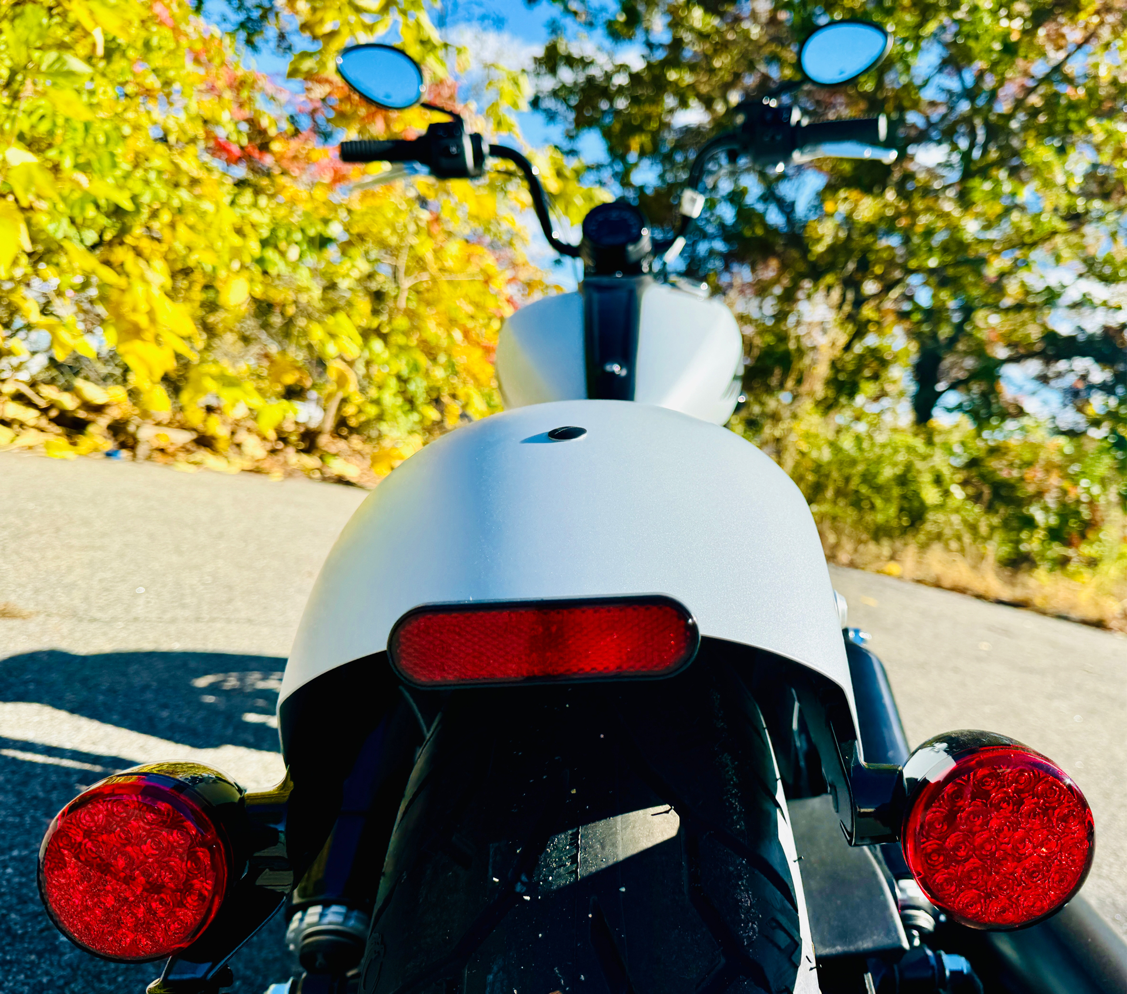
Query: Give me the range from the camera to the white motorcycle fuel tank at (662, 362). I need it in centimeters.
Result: ~106.2 centimeters
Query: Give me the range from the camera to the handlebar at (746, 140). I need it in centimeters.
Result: ~132.1 centimeters
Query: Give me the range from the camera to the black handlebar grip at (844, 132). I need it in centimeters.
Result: ~129.3 centimeters
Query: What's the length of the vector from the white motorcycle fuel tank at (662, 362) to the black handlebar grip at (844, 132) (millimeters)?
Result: ~488 millimeters
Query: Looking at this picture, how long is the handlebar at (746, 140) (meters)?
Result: ~0.734 meters
